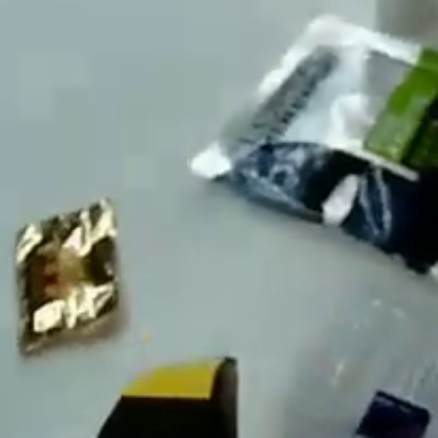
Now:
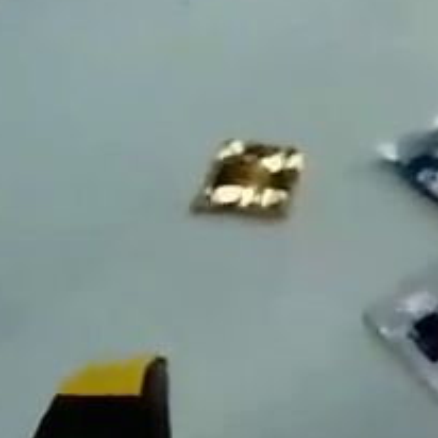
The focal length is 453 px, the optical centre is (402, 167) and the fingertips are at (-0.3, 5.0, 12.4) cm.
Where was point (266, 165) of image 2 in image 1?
[73, 248]
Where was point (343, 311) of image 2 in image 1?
out of view
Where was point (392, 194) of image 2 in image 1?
[244, 227]
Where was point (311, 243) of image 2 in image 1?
[172, 348]
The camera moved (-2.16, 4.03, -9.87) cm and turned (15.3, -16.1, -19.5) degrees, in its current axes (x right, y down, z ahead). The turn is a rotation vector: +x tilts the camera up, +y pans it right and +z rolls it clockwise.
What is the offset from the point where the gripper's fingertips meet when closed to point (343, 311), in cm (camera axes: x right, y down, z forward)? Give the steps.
Same point in image 1: out of view, so can't triangulate
Depth by eye ≈ 21.7 cm
Right of the camera ≈ -3.0 cm
Down from the camera ≈ 7.2 cm
From the fingertips = (right, down, depth) − fingertips = (-3.0, 7.2, 21.7) − (-0.3, 5.0, 12.4) = (-2.7, 2.2, 9.3) cm
Between the fingers? no
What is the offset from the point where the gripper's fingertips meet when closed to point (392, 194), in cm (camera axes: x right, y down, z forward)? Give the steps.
Same point in image 1: (244, 227)
Lens distortion: small
Corrected for the turn = (244, 227) rotated by (-15.3, 16.1, 19.5) degrees = (339, 312)
Disparity in y = 312 − 194 = 118 px
Pixels from centre = 312 − 167 = 145 px
Depth = (focal length × move down − pixels from centre × move ahead) ÷ disparity = (453 × 4.03 − 145 × (-9.87)) ÷ 118 = (1825.59 − (-1431.15)) ÷ 118 = 3256.74 ÷ 118 = 27.6 cm
Right of the camera = (x − centre x) × depth ÷ focal length = (392 − 402) × 27.6 ÷ 453 = -0.6 cm
Down from the camera = (y − centre y) × depth ÷ focal length = (194 − 167) × 27.6 ÷ 453 = 1.6 cm
From the fingertips = (right, down, depth) − fingertips = (-0.6, 1.6, 27.6) − (-0.3, 5.0, 12.4) = (-0.3, -3.4, 15.2) cm
Between the fingers? no
